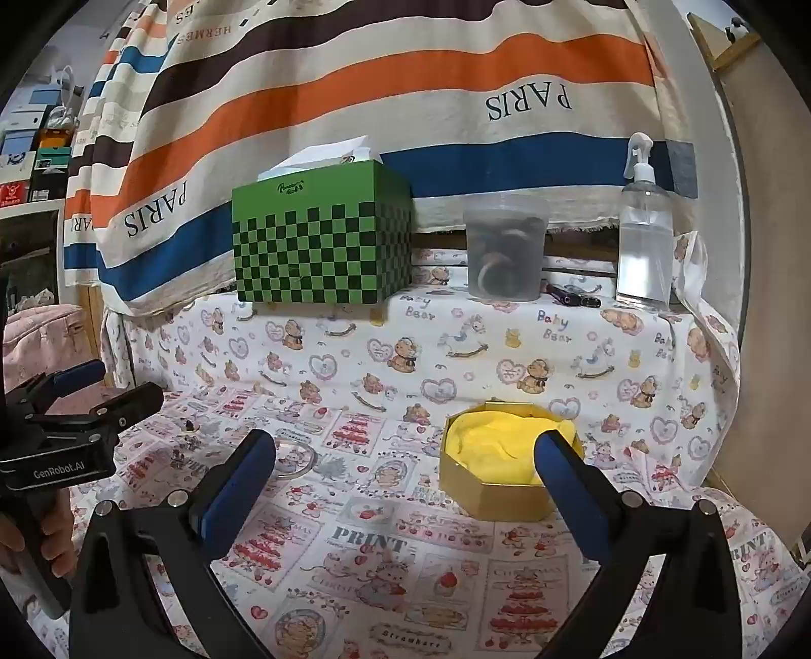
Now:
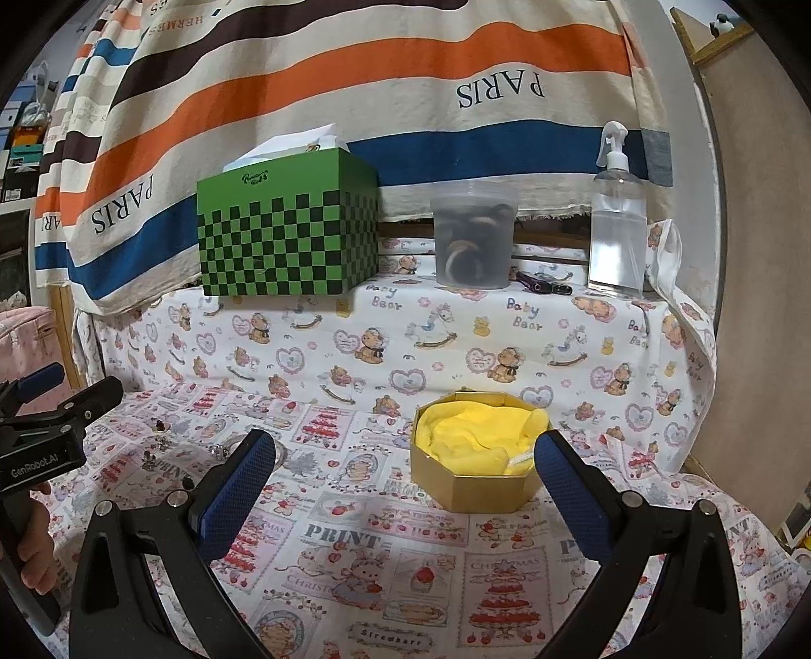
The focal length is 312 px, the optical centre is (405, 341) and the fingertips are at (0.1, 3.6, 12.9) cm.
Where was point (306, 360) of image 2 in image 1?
[339, 367]
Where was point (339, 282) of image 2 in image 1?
[374, 291]
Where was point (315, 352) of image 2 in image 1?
[348, 360]
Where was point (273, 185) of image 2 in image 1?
[309, 195]
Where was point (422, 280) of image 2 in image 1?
[455, 291]
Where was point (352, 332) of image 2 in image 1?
[385, 341]
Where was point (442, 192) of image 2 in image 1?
[474, 204]
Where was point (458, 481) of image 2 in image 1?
[485, 489]
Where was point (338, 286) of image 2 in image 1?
[373, 296]
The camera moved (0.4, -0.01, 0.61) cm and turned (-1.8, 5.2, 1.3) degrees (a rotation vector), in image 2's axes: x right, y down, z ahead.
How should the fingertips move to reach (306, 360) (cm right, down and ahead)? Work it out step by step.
Same point in image 1: (339, 367)
Lens distortion: small
With the camera's turn undone = (339, 367) rotated by (1.8, -5.2, -1.3) degrees = (309, 359)
Parallax in x = 309 − 306 = 3 px, too small to triangulate
Depth ≈ 32.6 cm
Right of the camera ≈ -10.7 cm
Down from the camera ≈ 2.1 cm
Offset = (right, down, depth) − fingertips = (-10.7, 2.1, 32.6) − (0.1, 3.6, 12.9) = (-10.8, -1.5, 19.7) cm
Between the fingers? no
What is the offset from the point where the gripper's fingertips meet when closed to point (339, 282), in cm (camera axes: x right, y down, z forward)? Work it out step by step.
Same point in image 1: (374, 291)
Lens distortion: small
With the camera's turn undone = (374, 291) rotated by (1.8, -5.2, -1.3) degrees = (344, 281)
Parallax in x = 344 − 339 = 5 px, too small to triangulate
Depth ≈ 26.6 cm
Right of the camera ≈ -5.8 cm
Down from the camera ≈ -5.2 cm
Offset = (right, down, depth) − fingertips = (-5.8, -5.2, 26.6) − (0.1, 3.6, 12.9) = (-5.9, -8.8, 13.7) cm
Between the fingers? no
